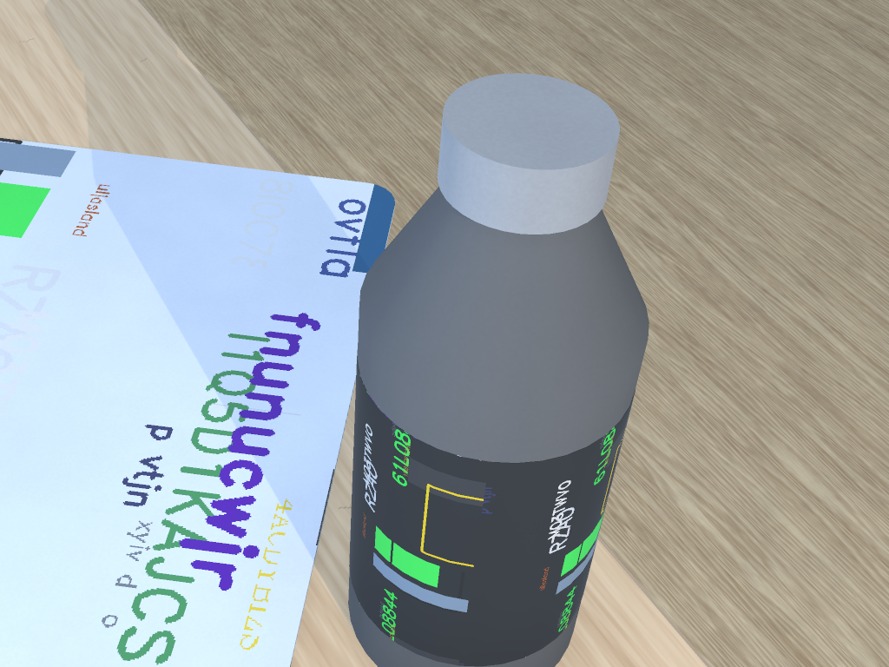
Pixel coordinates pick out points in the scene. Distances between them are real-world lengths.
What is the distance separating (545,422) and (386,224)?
200 mm

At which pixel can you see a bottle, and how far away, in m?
(493, 386), 0.210 m

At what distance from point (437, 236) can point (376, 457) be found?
0.164 ft

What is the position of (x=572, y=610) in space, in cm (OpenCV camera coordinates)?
(2.9, 6.2, 27.1)

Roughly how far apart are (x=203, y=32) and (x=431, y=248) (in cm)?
217.3

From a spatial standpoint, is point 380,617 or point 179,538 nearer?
point 380,617

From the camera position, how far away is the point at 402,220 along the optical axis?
6.172ft

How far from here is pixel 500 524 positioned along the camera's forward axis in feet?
0.76

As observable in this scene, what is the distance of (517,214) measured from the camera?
0.20m

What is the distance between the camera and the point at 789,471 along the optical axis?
154.8 centimetres

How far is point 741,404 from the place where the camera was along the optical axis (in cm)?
163.3

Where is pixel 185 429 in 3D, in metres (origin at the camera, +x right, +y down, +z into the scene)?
(-0.071, 0.026, 0.329)

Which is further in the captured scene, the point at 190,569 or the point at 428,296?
the point at 190,569

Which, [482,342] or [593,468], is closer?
[482,342]

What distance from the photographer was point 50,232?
38.7cm

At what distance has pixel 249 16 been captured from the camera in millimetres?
2326

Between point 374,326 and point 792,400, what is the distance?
1.51m

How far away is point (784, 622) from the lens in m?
1.37
